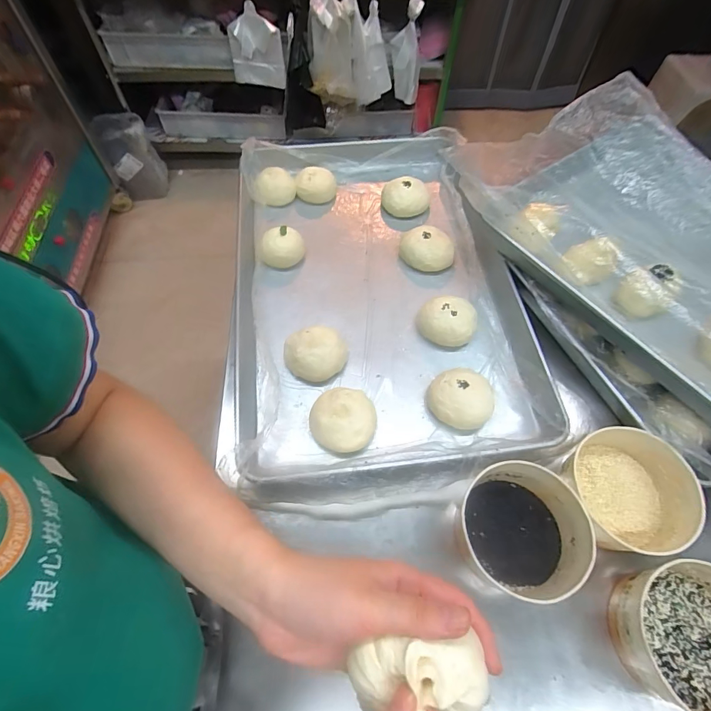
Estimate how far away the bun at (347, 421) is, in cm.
51.2
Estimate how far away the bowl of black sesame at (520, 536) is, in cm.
43.6
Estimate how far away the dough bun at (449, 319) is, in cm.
58.7
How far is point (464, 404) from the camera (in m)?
0.507
